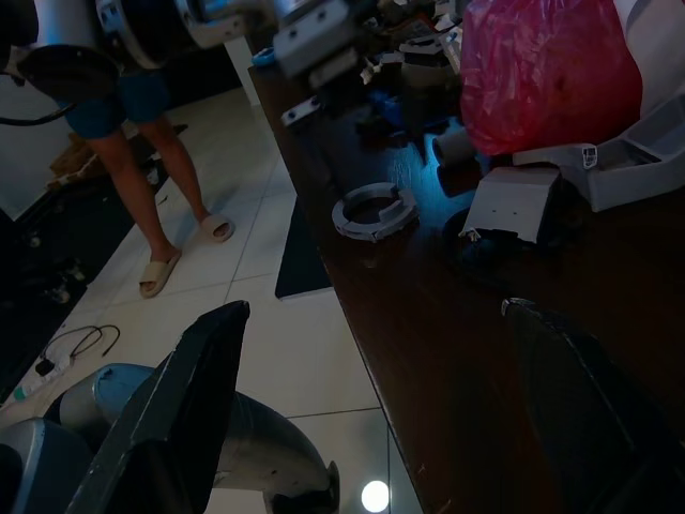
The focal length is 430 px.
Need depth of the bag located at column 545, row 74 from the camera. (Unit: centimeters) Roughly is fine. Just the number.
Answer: 30
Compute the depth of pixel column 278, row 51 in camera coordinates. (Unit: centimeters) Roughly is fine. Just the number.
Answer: 26
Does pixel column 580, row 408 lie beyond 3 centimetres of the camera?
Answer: yes
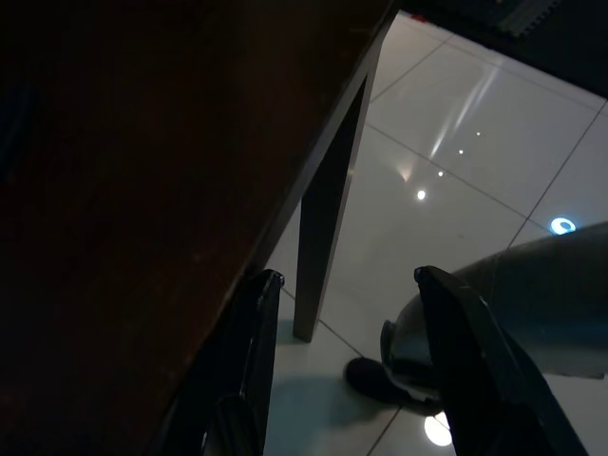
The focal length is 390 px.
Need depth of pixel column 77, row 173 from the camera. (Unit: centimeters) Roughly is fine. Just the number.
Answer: 11
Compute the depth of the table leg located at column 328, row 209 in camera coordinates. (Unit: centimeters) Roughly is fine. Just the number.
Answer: 38
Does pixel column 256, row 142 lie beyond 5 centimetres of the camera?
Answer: yes
